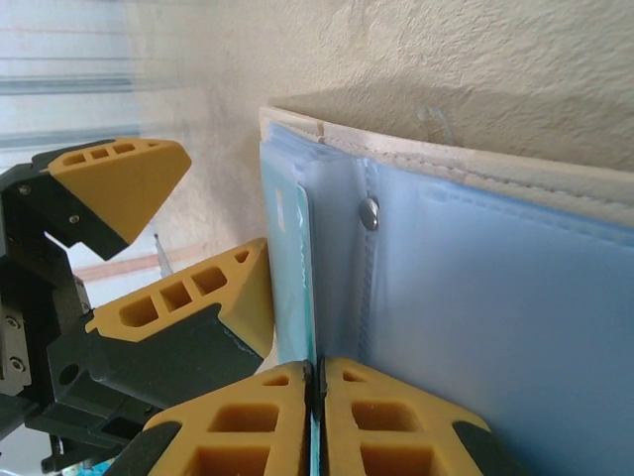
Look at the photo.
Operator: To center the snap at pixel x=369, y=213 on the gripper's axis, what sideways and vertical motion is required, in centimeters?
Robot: 1.2 centimeters to the right, 3.5 centimeters up
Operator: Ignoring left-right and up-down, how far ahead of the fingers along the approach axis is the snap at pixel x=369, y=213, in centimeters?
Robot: 1.7 centimeters
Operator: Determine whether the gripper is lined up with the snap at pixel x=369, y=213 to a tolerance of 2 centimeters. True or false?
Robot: false
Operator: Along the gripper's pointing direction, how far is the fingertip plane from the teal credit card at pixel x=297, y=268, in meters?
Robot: 0.019 meters
